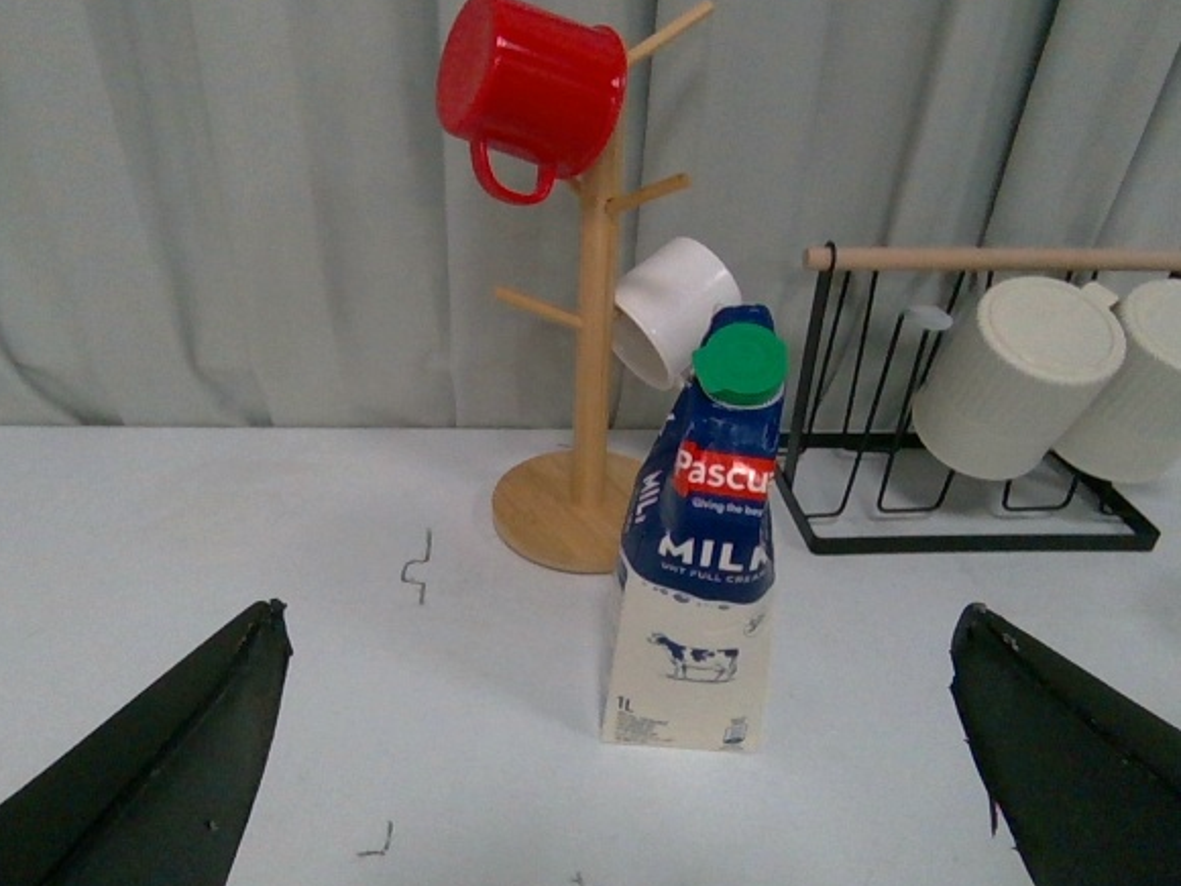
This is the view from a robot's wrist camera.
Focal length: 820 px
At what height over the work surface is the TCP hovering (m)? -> 0.260
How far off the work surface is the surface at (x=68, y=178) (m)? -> 0.206
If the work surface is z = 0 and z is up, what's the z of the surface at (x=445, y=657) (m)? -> 0.000
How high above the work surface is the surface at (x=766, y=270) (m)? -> 0.140
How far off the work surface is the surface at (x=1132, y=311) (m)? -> 0.160
